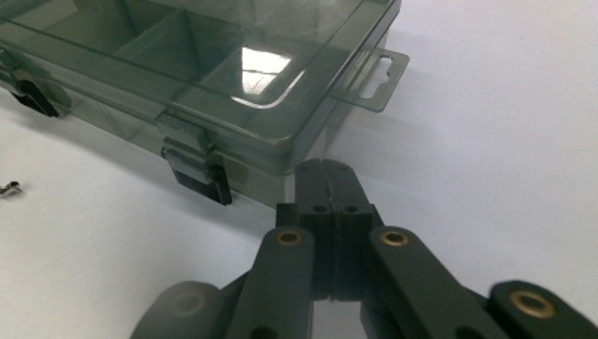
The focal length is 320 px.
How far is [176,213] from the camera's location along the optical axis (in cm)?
13.9

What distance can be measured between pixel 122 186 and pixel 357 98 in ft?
0.37

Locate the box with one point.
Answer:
[194,70]

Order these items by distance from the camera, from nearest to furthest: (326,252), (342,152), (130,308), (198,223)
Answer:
1. (326,252)
2. (130,308)
3. (198,223)
4. (342,152)

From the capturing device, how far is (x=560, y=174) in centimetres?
14.9

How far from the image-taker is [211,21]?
0.16 m

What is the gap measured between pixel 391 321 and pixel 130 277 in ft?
0.34

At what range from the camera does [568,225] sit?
133 mm

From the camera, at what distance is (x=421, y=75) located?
19.4 cm

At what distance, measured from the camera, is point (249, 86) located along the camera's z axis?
0.393 feet

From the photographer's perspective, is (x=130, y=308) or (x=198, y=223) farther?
(x=198, y=223)

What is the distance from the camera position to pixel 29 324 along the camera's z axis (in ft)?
0.37

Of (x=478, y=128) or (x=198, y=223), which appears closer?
(x=198, y=223)

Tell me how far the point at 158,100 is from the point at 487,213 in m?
0.14

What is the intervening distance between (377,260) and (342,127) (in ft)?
0.37

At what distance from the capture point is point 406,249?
66mm

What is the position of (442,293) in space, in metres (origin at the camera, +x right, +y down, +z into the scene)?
(0.024, 0.021, 0.054)

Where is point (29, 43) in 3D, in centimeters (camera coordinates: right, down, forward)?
(-12.0, -5.6, 13.9)
